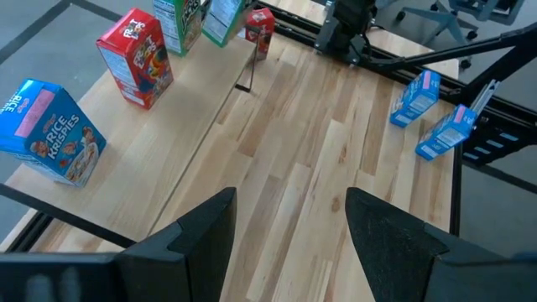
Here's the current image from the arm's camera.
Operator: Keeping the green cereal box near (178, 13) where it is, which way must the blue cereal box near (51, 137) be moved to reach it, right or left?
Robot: Right.
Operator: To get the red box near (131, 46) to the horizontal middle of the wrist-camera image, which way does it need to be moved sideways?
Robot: Right.
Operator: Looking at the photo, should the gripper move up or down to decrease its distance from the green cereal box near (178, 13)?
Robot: Up.
